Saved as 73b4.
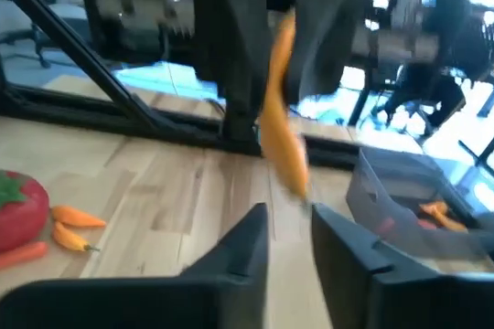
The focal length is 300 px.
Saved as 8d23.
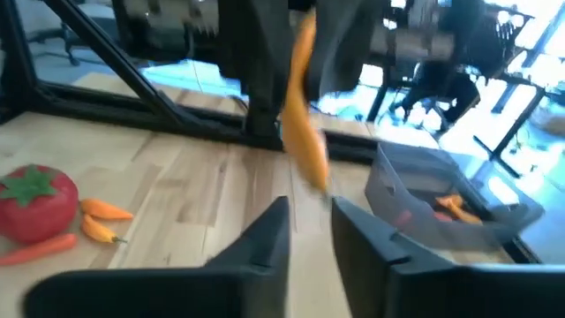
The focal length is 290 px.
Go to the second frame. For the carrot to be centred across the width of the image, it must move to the right.
